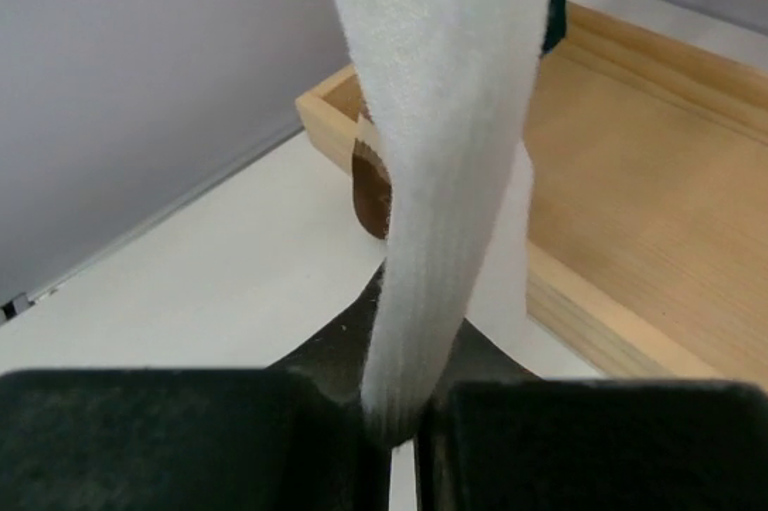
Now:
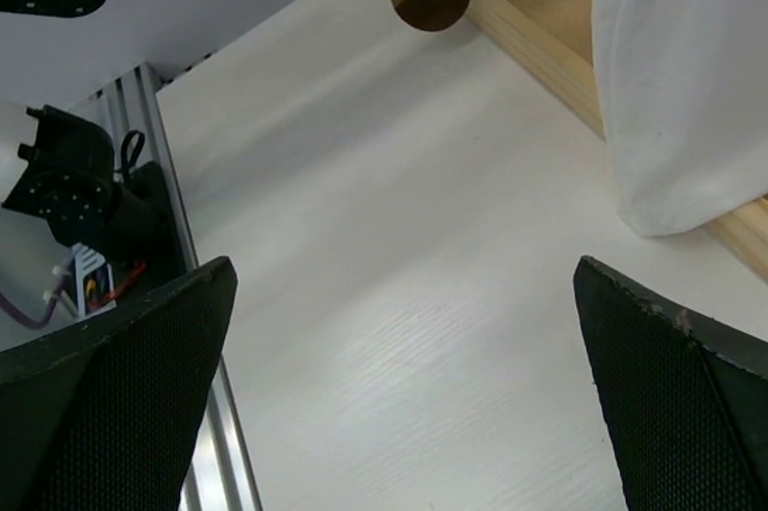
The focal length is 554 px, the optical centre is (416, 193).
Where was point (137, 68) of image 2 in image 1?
out of view
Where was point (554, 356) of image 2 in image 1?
out of view
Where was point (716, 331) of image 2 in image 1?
on the gripper
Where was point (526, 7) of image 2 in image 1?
[559, 255]
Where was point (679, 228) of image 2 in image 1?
out of view
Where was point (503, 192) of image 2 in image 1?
out of view
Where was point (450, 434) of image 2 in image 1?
out of view
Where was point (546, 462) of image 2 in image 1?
out of view
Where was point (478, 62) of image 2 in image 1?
[511, 352]
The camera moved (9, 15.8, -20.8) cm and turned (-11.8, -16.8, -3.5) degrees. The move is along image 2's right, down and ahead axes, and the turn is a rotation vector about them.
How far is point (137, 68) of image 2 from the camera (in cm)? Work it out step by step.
Match in image 1: out of view, so can't triangulate
Depth ≈ 73.9 cm
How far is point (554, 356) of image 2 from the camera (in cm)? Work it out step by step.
Match in image 1: out of view, so can't triangulate
Depth ≈ 35.5 cm
